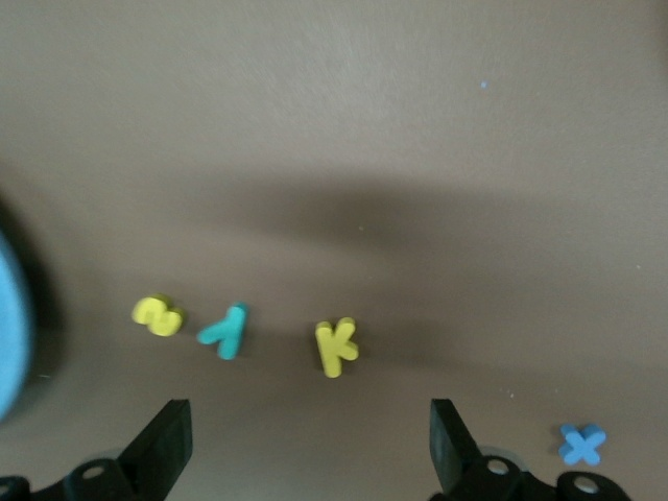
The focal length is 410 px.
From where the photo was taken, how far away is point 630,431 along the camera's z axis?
0.835 feet

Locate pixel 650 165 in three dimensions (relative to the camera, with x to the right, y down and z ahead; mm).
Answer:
(164, -47, 210)

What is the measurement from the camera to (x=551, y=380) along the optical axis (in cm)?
24.6

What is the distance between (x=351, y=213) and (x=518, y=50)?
115 millimetres

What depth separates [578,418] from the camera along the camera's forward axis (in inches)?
9.95

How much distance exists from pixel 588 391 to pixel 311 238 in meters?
0.195

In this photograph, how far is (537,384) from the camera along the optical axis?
0.810ft

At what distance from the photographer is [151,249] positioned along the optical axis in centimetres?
22.8

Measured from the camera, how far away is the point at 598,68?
0.198m

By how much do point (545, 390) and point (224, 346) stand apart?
7.75 inches

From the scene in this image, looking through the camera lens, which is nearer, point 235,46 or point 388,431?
point 235,46

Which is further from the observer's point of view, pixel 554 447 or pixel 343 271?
pixel 554 447

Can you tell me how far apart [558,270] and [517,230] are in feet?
0.116

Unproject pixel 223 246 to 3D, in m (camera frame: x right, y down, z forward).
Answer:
(-0.064, -0.005, 0.227)

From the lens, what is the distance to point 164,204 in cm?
22.1

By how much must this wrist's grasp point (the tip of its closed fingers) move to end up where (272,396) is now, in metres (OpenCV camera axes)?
(-0.030, 0.026, 0.088)

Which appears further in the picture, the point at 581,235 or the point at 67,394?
the point at 67,394

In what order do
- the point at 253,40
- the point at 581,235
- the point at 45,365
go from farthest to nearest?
the point at 45,365 > the point at 581,235 > the point at 253,40

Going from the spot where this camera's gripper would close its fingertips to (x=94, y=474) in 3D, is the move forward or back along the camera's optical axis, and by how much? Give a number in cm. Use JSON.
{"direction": "back", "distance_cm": 6.3}

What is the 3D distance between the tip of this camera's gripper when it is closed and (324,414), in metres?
0.100

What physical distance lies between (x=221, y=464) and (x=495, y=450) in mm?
180

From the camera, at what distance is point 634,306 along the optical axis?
232 millimetres

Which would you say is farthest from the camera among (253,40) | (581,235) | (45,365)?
(45,365)

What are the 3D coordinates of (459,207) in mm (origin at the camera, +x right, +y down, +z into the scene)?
(66, -26, 218)

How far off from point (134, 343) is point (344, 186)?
0.159 meters

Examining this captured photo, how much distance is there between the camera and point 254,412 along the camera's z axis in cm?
25.6

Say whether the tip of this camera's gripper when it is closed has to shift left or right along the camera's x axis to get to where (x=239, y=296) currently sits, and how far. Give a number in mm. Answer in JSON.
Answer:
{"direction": "left", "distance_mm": 46}
